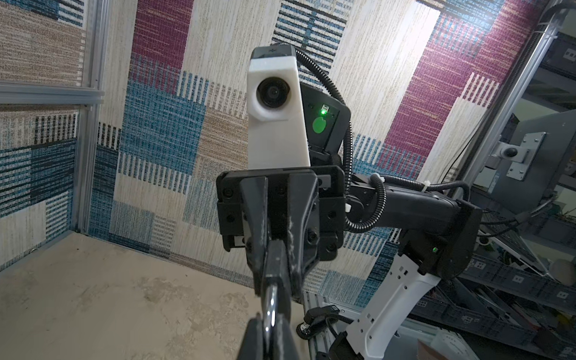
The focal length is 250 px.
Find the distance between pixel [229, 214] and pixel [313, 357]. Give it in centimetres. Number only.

57.2

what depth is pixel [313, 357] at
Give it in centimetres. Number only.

61.6

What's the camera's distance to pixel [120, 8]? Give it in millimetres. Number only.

600

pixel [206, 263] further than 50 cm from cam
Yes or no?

Yes

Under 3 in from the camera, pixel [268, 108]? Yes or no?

No

